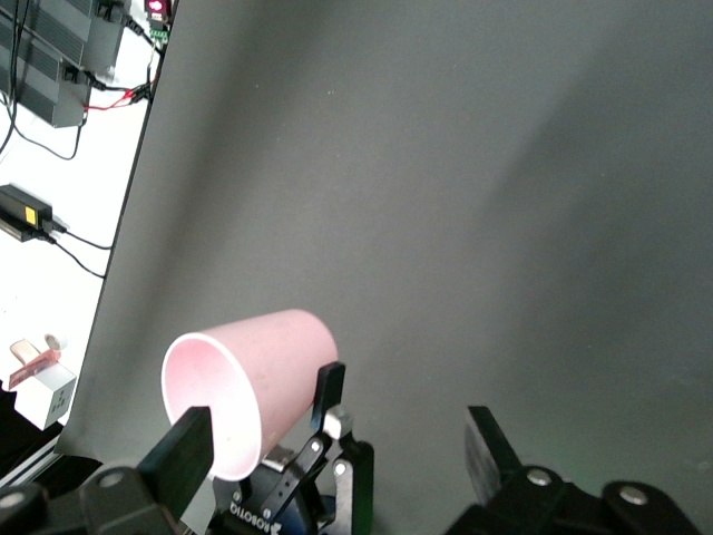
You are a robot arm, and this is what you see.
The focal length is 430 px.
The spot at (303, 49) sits 554 mm from the camera.
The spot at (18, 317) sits 971 mm from the camera.
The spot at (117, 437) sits 1028 mm from the camera.
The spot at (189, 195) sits 692 mm from the camera.
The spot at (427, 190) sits 575 mm from the camera.
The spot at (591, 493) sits 668 mm from the camera.
